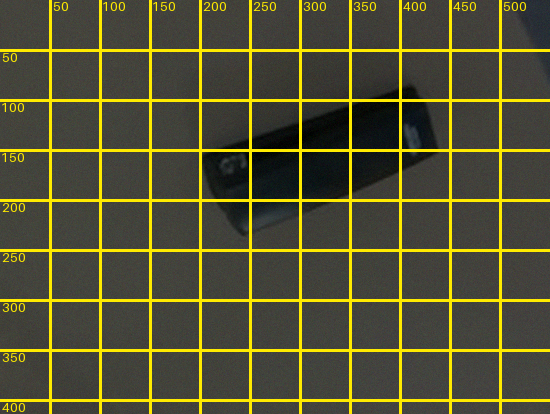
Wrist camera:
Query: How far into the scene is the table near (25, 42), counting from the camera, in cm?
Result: 45.0cm
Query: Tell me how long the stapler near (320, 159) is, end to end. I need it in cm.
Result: 11.5cm
